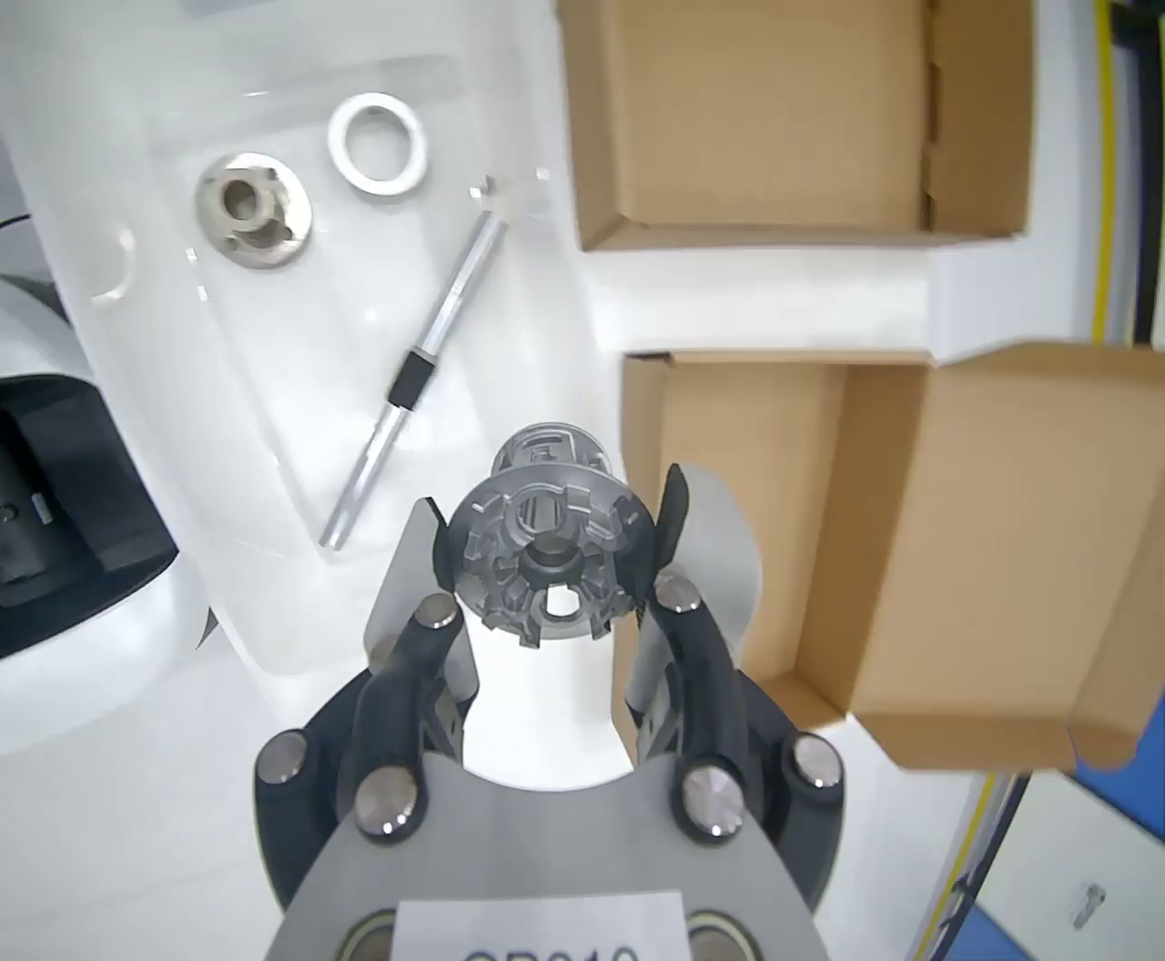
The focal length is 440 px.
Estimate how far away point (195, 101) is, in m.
0.20
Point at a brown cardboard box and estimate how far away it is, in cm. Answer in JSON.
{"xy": [960, 535], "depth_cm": 31.5}
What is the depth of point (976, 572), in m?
0.32
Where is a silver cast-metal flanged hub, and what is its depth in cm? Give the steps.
Pixel: (552, 519)
Endpoints: (493, 627), (609, 470)
Span in pixels = √((609 − 493)² + (627 − 470)²) = 195 px
Actual span ≈ 5.1 cm
Distance from the camera = focal length × actual span / span in pixels = 440 × 5.1 / 195 = 11.5 cm
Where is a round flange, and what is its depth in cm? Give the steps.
Pixel: (252, 208)
Endpoints: (220, 158), (288, 260)
Span in pixels = √((288 − 220)² + (260 − 158)²) = 123 px
Actual span ≈ 5.8 cm
Distance from the camera = focal length × actual span / span in pixels = 440 × 5.8 / 123 = 20.7 cm
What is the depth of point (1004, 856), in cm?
174.2
